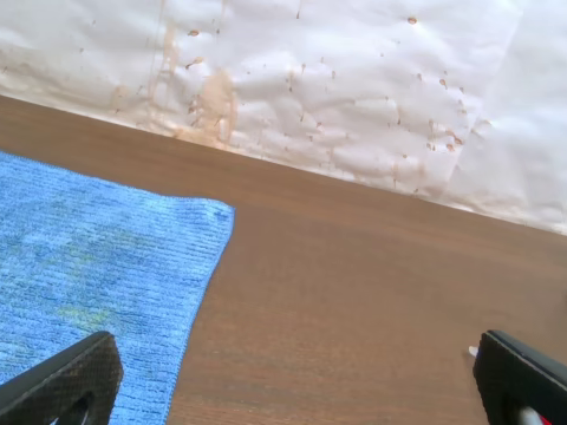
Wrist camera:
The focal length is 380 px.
lateral gap from the gripper to the cloth near 37,283: 0.209 metres left.
remaining TCP advance to the cloth near 37,283: 0.159 metres.
